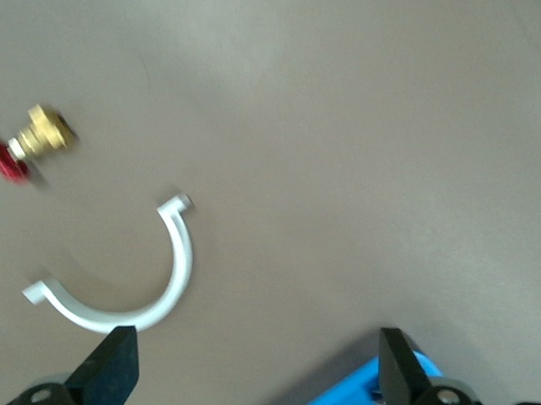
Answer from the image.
What's the straight distance from the red handle at [5, 160] over to pixel [92, 207]? Answer in a sentence.
The direct distance between the red handle at [5, 160] and pixel [92, 207] works out to 9.0 cm.
Is the red handle at [5, 160] in excess of 80 cm from the lens? Write 1 for yes and 0 for no.
0
Straight-line distance, pixel [533, 152] to pixel [525, 18]? Answer in a sentence.
The segment joining pixel [533, 152] and pixel [525, 18] has a length of 12.7 cm.
does pixel [92, 207] exceed 20 cm in distance from the camera
Write 1 for yes and 0 for no.
1
Guess how far pixel [309, 309] is from the lens. Answer in a sentence.
Looking through the camera, pixel [309, 309] is about 43.7 cm away.
How far is pixel [388, 139] located from pixel [139, 196]? Answer in a sentence.
The 3D distance between pixel [388, 139] and pixel [139, 196] comes to 26.0 cm.
